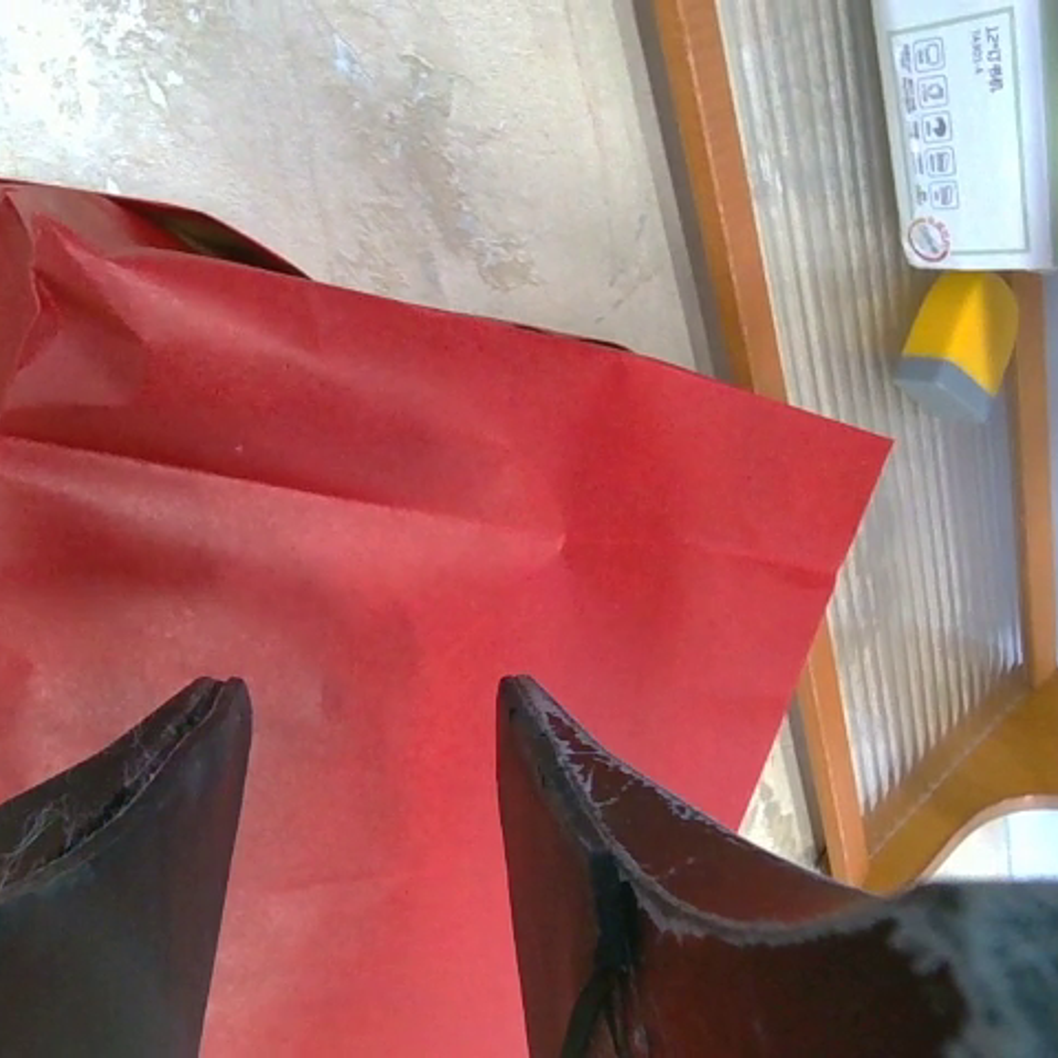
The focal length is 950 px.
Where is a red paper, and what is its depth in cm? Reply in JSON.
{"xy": [336, 494], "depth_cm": 17.8}
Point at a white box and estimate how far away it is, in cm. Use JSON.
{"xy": [984, 60], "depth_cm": 29.5}
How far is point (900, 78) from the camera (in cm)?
32.1
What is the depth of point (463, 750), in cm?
21.6
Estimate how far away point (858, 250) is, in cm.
36.0
